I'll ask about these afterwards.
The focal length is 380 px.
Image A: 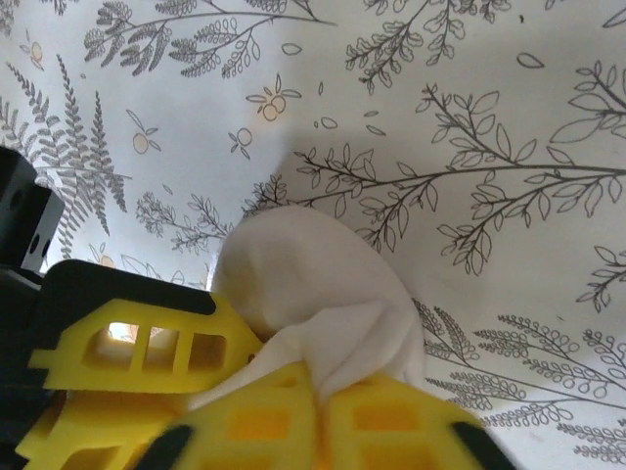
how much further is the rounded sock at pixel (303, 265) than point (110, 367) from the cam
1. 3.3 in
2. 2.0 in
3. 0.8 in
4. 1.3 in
3. 0.8 in
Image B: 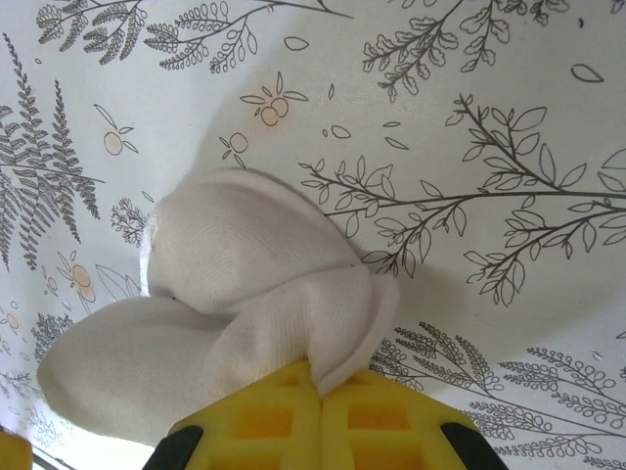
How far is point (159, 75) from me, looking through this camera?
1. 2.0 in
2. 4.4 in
2. 4.4 in
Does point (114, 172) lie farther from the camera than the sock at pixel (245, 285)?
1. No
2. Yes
2. Yes
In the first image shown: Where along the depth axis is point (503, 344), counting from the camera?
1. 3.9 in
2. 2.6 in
1. 3.9 in
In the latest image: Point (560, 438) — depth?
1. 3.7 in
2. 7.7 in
1. 3.7 in
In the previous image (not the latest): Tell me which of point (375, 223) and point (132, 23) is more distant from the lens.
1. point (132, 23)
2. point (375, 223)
1. point (132, 23)
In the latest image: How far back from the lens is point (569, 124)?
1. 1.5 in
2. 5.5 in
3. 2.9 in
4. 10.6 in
3. 2.9 in
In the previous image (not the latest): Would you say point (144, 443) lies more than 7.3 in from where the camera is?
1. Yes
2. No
2. No
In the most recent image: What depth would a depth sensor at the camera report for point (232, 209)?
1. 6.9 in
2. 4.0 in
2. 4.0 in
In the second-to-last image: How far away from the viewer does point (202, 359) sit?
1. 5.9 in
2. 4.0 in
2. 4.0 in
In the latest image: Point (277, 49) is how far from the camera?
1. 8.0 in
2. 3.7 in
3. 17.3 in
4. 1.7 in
2. 3.7 in
